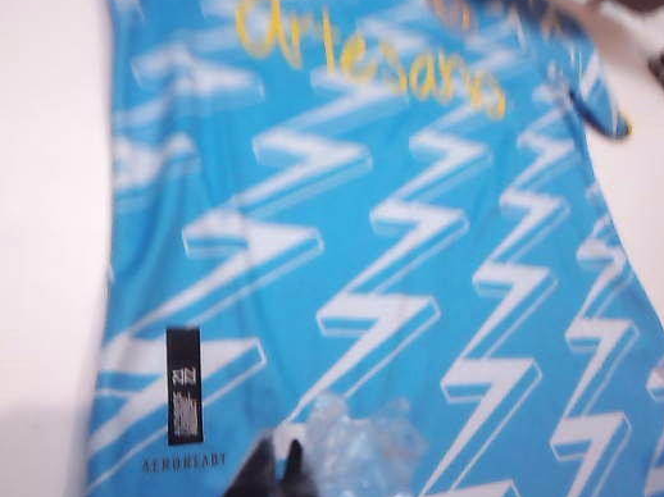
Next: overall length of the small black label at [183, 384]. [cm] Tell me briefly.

Roughly 5.3 centimeters at its longest.

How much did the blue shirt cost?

Can't tell from the photo.

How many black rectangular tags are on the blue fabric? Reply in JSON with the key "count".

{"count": 1}

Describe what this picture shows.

A bright blue sports shirt with white lightning-bolt shapes and yellow lettering lies on a white surface, with a black tag near its bottom and a dark gripper tip and some clear plastic at the lower edge.

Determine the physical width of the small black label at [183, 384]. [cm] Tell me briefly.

1.6 centimeters

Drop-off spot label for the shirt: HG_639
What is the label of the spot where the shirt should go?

HG_639

